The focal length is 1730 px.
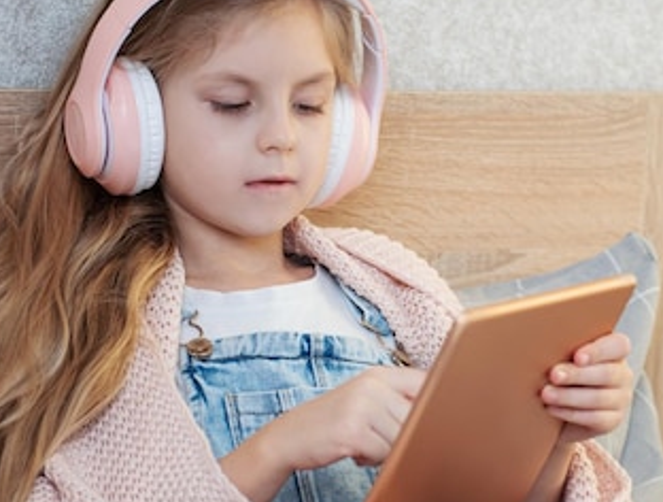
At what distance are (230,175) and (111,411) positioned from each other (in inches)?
8.3

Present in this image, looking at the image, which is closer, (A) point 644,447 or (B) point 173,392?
(B) point 173,392

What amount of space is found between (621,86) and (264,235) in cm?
52

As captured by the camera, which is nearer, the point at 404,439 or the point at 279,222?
the point at 404,439

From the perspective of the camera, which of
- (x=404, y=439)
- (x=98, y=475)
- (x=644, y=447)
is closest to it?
(x=404, y=439)

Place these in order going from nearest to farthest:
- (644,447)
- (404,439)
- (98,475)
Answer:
(404,439)
(98,475)
(644,447)

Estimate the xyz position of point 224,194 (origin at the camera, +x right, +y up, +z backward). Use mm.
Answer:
(-86, 45, -1391)

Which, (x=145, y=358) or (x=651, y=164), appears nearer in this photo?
(x=145, y=358)

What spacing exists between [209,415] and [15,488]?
0.17m

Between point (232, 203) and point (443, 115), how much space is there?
13.7 inches

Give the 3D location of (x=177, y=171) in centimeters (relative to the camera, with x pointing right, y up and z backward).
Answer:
(-12, 6, -140)

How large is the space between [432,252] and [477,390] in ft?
1.94

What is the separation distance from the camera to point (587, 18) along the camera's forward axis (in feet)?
5.79

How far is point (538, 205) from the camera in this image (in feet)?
5.66

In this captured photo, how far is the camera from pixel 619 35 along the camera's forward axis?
1782mm

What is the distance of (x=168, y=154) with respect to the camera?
1.40m

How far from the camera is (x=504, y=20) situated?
1.73 m

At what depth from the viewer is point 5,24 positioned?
5.02 ft

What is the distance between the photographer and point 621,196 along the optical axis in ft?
5.79

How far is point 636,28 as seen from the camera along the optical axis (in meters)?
1.79

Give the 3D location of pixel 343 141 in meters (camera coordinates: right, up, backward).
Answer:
(0.01, 0.09, -1.45)

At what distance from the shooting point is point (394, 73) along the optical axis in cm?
168

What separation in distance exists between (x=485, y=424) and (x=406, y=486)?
0.22ft
